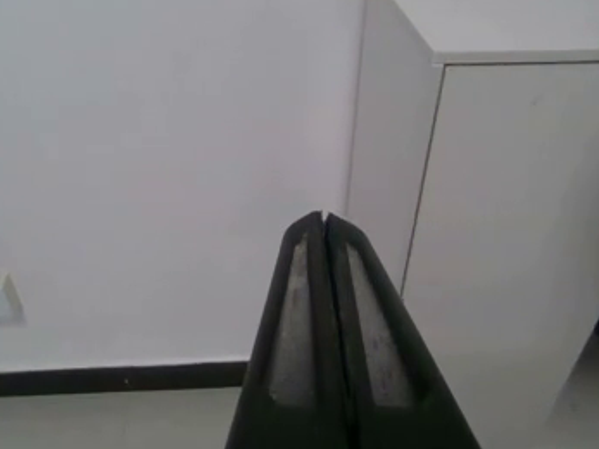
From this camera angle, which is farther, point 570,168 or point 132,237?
point 132,237

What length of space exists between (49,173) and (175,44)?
0.966 feet

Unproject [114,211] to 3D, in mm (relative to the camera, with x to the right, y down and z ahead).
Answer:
(-309, -21, 928)

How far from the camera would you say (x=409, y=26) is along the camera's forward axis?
567mm

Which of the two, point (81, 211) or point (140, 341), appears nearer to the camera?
point (81, 211)

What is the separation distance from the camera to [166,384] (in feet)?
3.91

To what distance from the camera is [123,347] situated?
3.710 feet

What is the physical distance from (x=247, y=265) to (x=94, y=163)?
1.061 ft

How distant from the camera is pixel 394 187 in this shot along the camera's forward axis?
2.179ft

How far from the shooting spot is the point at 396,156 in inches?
25.62

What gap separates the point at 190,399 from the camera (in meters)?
1.19

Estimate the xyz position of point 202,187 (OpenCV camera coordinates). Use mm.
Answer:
(-159, -60, 919)

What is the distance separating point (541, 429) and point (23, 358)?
3.256ft

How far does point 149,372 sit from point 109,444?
0.16 metres

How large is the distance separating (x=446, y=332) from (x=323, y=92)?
0.39 meters

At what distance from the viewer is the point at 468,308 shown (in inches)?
27.24

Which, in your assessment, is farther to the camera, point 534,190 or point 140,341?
point 140,341

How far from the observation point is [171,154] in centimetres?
87.9

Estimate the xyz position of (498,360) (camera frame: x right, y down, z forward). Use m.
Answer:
(0.272, 0.187, 0.771)

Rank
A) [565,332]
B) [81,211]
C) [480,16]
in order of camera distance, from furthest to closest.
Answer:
[81,211], [565,332], [480,16]

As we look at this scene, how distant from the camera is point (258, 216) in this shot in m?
0.97

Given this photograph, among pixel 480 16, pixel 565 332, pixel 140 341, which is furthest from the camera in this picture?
pixel 140 341

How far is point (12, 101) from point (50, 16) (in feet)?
0.47
